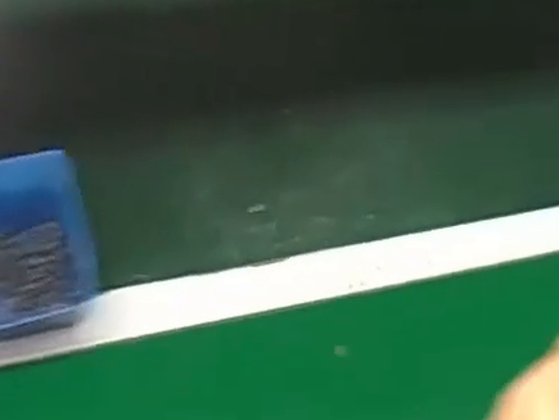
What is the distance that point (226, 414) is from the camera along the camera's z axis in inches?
39.03

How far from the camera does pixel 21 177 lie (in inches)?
22.33

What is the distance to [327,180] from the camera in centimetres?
77.3

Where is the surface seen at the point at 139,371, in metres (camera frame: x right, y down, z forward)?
(-0.151, 0.176, 0.987)

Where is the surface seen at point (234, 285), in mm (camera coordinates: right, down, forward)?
(-28, 49, 576)

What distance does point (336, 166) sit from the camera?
2.533 feet

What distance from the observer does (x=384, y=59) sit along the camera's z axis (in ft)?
2.49

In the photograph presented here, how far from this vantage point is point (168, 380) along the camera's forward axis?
3.230 ft

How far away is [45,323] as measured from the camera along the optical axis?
541 mm

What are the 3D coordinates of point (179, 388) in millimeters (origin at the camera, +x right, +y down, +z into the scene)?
(-108, 195, 985)

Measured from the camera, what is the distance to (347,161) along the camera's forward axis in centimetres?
77.4

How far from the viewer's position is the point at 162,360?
38.71 inches
